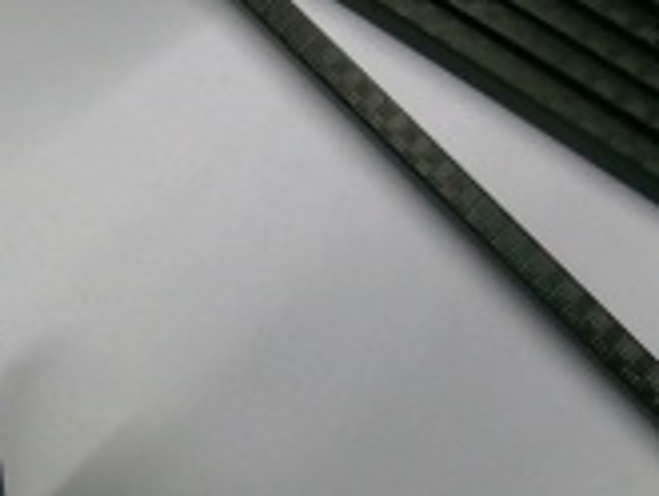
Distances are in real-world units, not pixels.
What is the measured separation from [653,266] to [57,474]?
7.8cm

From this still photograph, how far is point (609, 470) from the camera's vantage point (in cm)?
9.8

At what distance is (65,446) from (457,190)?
0.194 ft

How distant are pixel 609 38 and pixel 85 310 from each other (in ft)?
0.268

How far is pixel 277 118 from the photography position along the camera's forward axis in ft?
0.409

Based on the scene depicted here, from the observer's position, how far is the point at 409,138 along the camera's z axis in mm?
121

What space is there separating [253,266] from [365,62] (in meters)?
0.037

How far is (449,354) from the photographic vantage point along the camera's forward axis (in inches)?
4.16

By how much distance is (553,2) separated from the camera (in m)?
0.129

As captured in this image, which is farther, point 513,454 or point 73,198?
point 73,198

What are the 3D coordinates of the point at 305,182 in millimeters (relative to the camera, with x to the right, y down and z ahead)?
(-3, -9, 119)

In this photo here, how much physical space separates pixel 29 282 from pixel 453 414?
0.186 feet

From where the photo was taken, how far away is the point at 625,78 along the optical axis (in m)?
0.122

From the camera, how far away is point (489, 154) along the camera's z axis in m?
0.120

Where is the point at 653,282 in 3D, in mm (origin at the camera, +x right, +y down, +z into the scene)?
(41, 4, 110)

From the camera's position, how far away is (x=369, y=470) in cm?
9.9

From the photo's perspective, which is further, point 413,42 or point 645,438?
point 413,42

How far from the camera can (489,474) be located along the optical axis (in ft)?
0.322

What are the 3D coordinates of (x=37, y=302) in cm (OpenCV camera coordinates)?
(-3.7, 0.7, 11.2)

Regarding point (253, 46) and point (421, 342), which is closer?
point (421, 342)

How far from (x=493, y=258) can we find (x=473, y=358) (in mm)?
14
